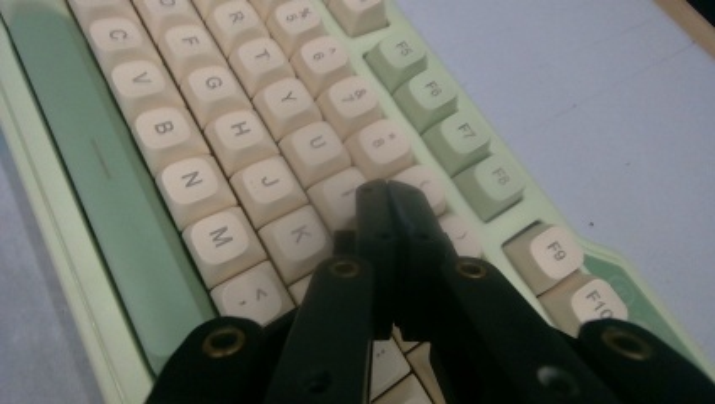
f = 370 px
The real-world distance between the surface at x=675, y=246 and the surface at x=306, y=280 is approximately 0.186 m.
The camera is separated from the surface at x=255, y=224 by 0.103 m.
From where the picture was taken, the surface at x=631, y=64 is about 0.233 m away.
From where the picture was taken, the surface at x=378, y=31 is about 0.144 m away.
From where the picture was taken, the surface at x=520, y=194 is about 0.121 m away.
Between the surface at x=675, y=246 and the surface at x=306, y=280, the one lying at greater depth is the surface at x=675, y=246.
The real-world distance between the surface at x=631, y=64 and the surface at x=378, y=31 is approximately 0.191 m.
